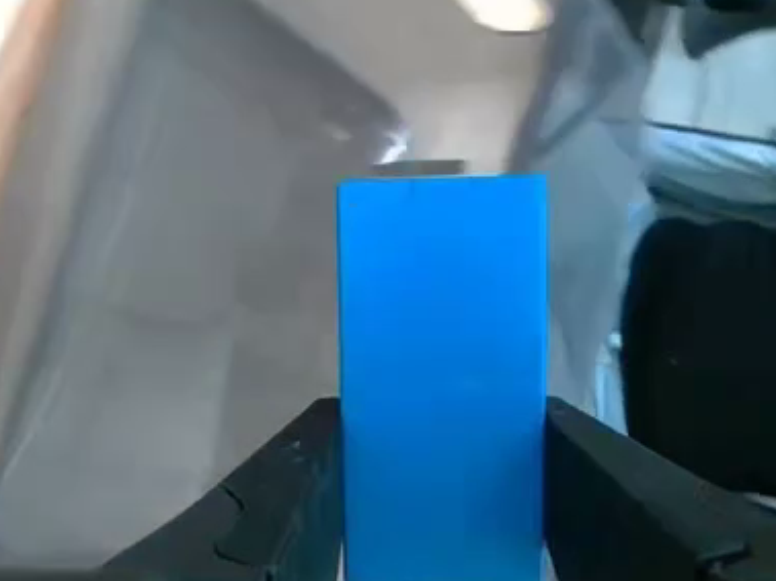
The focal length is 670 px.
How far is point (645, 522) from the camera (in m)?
0.067
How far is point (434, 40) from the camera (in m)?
0.233
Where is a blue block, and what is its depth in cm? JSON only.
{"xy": [440, 235], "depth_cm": 9.0}
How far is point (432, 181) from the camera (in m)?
0.090
